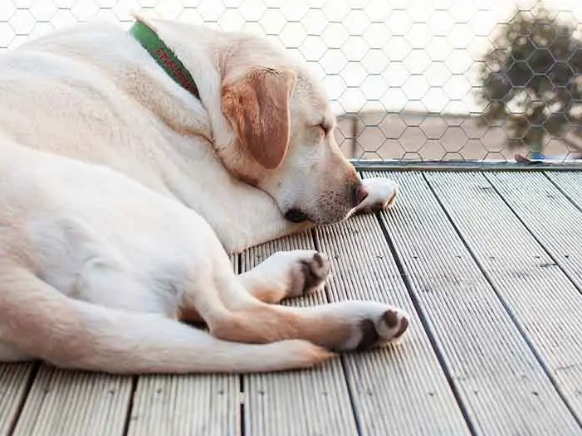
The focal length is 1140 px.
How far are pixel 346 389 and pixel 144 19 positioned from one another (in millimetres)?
1185

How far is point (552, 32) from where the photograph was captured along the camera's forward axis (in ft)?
13.3

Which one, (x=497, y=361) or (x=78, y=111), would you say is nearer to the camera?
(x=497, y=361)

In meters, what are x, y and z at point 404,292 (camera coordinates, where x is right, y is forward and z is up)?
(0.23, 2.35, -0.15)

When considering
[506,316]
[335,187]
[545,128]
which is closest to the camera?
[506,316]

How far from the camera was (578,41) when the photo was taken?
4065mm

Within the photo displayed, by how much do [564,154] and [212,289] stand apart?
2.33m

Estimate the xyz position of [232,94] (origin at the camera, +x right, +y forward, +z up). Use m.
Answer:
(-0.13, 2.52, 0.27)

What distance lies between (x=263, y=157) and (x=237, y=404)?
0.85m

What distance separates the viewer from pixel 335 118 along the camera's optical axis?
271cm

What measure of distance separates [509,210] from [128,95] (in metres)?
1.08

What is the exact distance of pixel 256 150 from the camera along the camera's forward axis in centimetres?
252

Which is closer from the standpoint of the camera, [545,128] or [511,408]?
[511,408]

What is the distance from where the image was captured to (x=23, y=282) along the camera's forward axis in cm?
175

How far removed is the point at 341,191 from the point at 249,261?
30 cm

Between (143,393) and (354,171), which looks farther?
(354,171)

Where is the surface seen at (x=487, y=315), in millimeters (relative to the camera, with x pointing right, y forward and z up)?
(380, 2213, -189)

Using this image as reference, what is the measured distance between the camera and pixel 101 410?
5.78 feet

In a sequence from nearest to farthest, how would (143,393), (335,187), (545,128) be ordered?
(143,393)
(335,187)
(545,128)

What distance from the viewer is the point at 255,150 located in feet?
8.28

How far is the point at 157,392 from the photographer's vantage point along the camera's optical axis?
1818 mm

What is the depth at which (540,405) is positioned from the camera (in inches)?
71.8

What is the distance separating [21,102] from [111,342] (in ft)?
2.37
